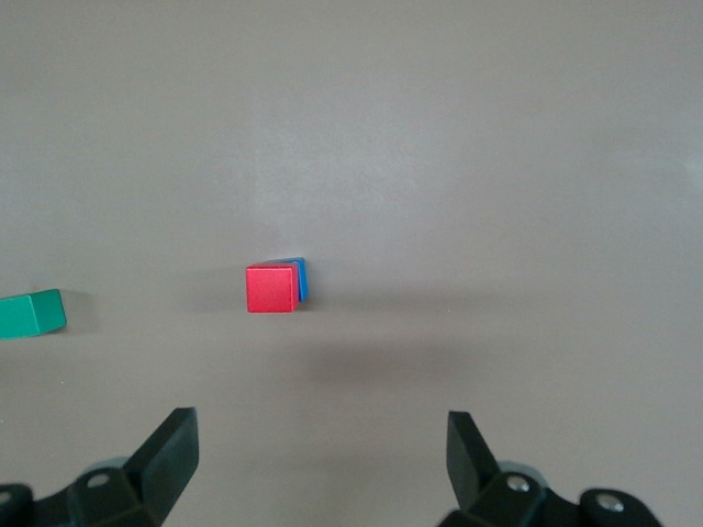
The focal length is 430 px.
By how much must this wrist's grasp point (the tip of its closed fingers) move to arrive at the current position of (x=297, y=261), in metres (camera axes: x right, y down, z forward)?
(-0.058, -0.064, 0.346)

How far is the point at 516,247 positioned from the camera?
1.770ft

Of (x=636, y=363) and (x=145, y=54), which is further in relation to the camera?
(x=636, y=363)

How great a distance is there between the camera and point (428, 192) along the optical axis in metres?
0.533

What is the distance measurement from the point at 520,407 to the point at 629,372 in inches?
5.97

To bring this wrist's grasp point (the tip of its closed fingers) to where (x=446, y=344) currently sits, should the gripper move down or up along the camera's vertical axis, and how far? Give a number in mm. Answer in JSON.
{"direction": "down", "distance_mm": 43}

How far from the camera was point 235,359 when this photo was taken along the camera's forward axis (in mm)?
555

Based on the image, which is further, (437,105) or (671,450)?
(671,450)

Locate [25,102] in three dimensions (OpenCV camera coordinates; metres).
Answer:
(-0.408, -0.202, 0.523)

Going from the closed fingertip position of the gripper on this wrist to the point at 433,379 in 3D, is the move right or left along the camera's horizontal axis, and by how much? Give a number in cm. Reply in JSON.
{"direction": "right", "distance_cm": 11.4}

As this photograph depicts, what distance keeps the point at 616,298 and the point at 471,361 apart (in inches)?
8.05

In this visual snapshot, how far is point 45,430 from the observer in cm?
56.6

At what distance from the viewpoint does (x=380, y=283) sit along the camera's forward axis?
0.545 metres

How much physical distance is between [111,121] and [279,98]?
0.696 feet

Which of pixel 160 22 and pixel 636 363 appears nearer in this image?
pixel 160 22

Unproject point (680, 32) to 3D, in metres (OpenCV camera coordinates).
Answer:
(0.396, -0.283, 0.513)

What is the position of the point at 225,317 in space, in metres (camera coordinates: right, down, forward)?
(-0.167, 0.068, 0.550)

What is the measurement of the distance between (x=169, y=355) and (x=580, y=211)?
561 mm

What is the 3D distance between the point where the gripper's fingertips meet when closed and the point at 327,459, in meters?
0.452

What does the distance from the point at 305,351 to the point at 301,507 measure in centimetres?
21.9

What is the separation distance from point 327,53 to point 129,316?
0.419 metres

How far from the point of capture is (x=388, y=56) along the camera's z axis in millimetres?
517

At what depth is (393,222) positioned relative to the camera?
537mm

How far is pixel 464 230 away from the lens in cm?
53.8

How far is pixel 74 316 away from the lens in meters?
0.550
